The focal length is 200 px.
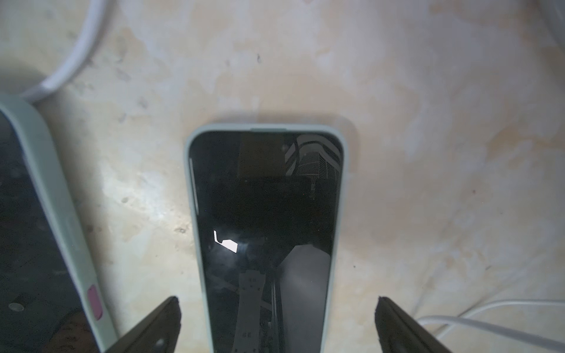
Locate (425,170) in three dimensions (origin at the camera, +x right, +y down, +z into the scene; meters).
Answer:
(0.082, -0.008, 0.110)

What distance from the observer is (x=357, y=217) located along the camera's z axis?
0.116m

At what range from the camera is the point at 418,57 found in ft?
0.300

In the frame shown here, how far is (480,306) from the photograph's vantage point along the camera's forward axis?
0.488 feet

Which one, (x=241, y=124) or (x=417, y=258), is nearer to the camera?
(x=241, y=124)

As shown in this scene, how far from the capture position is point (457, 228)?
0.410ft

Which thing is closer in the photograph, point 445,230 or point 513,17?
point 513,17

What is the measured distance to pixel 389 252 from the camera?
0.126 m

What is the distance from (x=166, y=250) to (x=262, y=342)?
85mm

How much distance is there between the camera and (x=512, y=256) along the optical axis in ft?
0.449

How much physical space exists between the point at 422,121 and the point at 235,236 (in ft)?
0.369

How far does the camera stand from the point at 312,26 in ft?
0.273

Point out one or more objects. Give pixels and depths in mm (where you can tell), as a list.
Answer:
- charging cable (476, 325)
- phone (265, 214): 104 mm

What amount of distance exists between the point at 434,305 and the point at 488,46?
0.153 m

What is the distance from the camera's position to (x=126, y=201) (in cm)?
9.9

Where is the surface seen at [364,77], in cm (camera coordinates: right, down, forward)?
(4.0, -4.7, 9.2)

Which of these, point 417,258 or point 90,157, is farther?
point 417,258

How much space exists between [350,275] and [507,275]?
12.0cm
